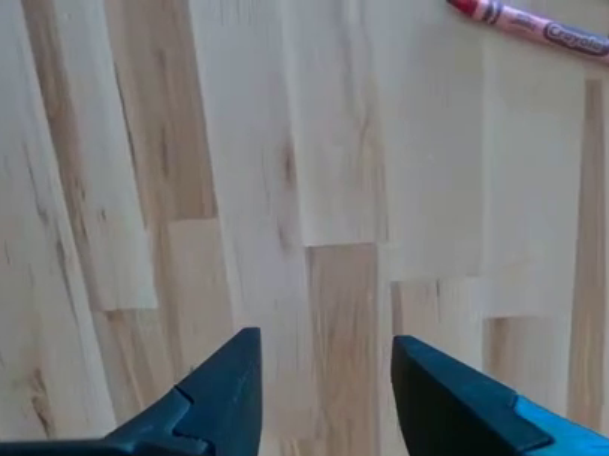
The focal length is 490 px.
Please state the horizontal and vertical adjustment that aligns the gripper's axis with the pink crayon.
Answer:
Right by 11.4 centimetres / up by 7.5 centimetres.
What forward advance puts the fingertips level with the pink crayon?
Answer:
13.8 centimetres.
